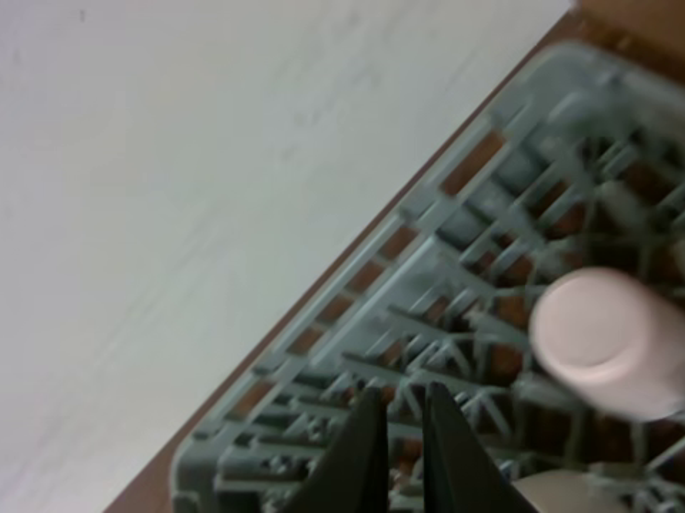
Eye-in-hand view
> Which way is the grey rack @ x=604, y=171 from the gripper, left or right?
right
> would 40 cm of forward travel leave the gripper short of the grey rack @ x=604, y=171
no
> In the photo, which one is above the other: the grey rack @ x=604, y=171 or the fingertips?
the grey rack @ x=604, y=171
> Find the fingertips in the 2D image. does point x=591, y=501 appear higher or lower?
lower
